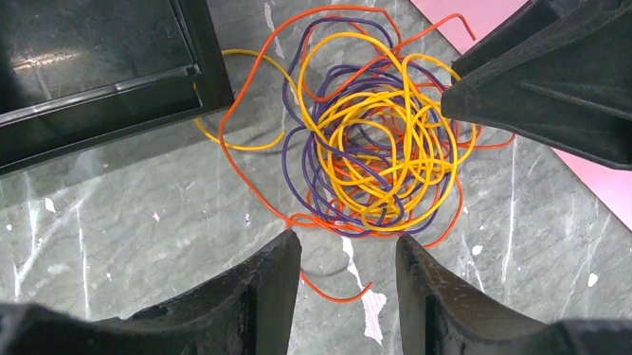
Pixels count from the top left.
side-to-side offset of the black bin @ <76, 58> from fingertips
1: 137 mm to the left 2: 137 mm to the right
1: 137 mm to the left
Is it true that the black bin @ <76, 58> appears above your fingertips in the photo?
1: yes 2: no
1: yes
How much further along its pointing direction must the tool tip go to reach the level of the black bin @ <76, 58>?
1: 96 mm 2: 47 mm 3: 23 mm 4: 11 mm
1: 96 mm
